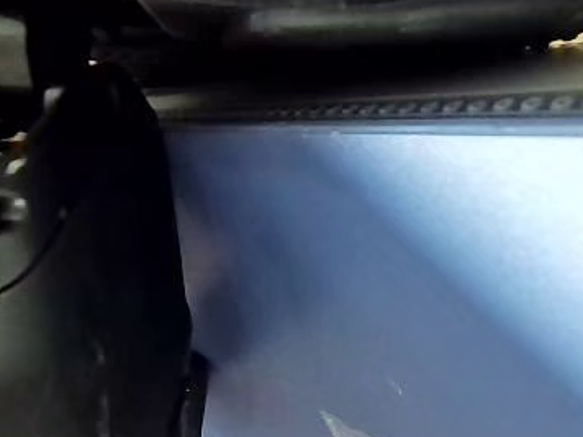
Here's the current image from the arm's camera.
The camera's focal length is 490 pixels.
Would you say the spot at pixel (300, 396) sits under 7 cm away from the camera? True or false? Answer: False.
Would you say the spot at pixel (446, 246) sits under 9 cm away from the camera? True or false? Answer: True.
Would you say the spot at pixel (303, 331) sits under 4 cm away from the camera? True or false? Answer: False.
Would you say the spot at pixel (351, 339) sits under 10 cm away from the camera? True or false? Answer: True.
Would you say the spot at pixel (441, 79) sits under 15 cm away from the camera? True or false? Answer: True.
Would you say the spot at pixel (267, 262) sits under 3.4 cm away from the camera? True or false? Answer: False.
